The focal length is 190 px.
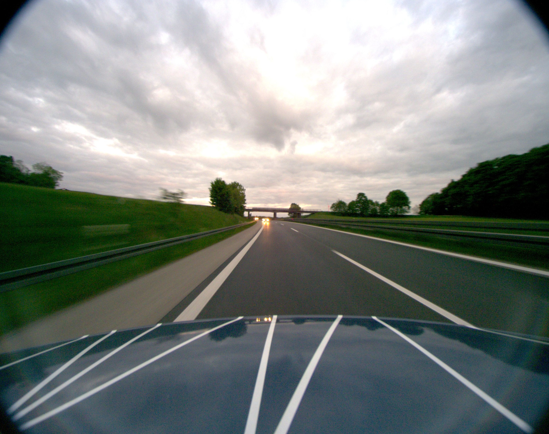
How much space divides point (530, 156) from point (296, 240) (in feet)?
409

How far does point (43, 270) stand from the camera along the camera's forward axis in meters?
5.31

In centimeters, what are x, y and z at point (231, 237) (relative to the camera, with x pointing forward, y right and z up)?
(1623, -373, -152)

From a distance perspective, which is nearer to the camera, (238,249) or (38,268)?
(38,268)

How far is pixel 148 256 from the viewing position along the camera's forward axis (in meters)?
6.22

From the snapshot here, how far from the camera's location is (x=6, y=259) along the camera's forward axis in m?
5.18

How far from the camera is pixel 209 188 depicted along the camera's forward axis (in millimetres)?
44976

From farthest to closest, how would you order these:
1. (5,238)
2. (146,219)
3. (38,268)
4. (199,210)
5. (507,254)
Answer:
(199,210), (146,219), (507,254), (5,238), (38,268)

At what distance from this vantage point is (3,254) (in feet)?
17.5

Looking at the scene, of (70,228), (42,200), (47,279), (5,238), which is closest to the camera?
(47,279)

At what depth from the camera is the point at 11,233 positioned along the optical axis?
6189mm

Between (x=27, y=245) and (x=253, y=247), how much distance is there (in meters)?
7.98

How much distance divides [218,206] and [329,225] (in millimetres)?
27111

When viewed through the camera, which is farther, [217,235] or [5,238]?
[217,235]

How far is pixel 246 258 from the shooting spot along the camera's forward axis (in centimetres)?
799

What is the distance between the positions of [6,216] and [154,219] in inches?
297

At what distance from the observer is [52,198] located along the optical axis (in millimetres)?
9877

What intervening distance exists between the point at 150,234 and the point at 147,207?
17.4 feet

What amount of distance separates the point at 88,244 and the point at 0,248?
225 cm

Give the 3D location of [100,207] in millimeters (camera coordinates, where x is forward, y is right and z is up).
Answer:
(11271, -10214, 669)

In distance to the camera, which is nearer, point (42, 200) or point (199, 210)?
point (42, 200)

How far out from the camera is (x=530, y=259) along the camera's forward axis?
6008 mm

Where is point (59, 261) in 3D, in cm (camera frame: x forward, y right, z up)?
(546, -613, -120)
